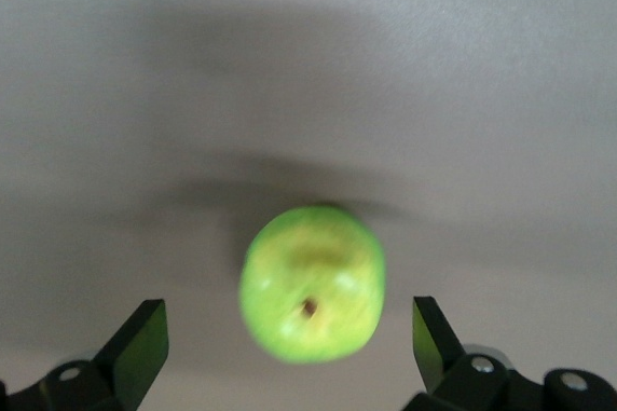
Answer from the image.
The distance from the fingertips to the round yellow-green apple located at (313, 285) is 1.7 inches.
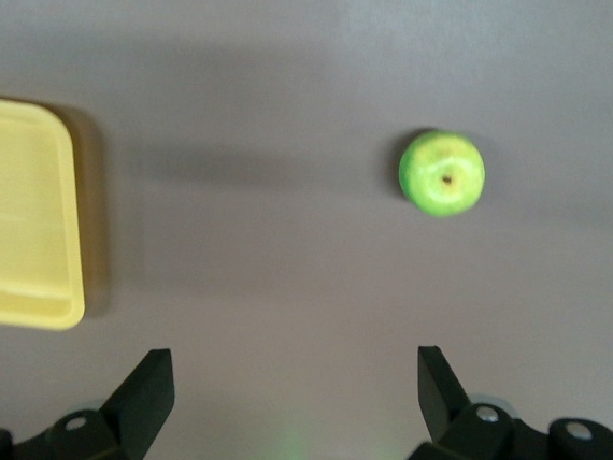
The distance from the fingertips to the apple is 10.2 inches.
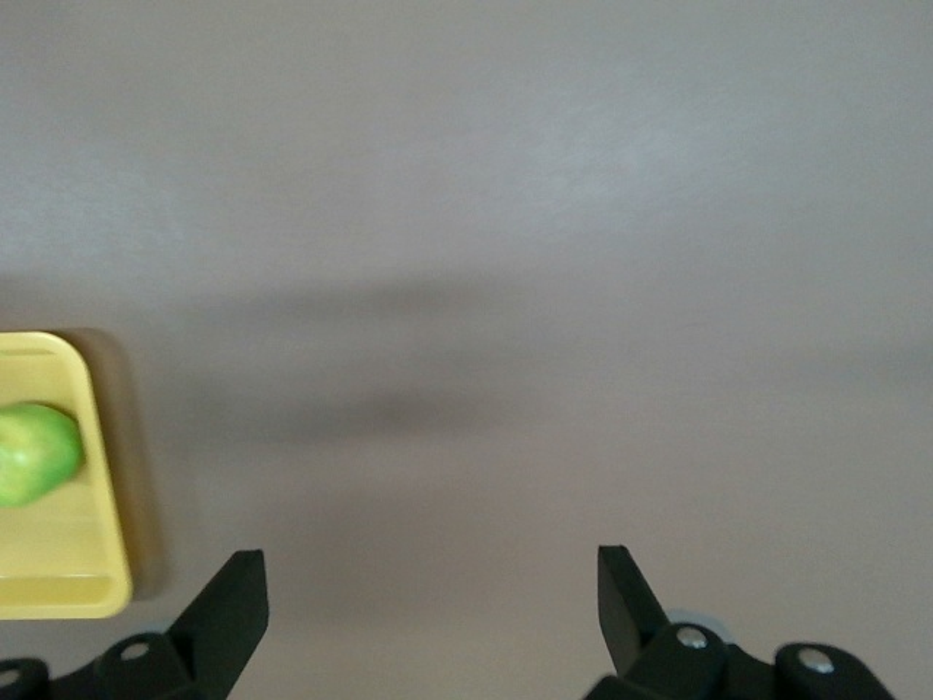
The distance from the fingertips to the apple is 17.0 inches.
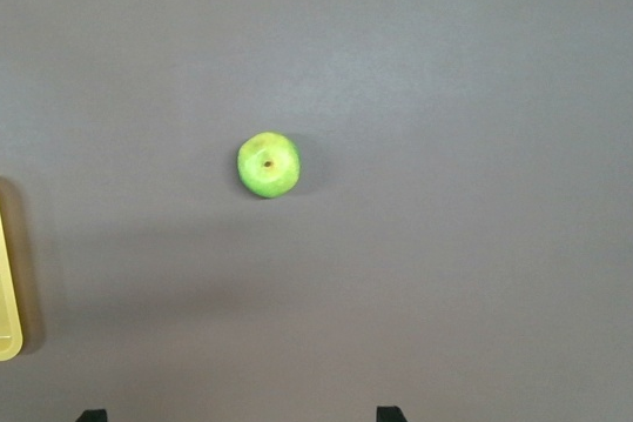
The distance from the fingertips to the apple located at (268, 163) is 16.4 inches.
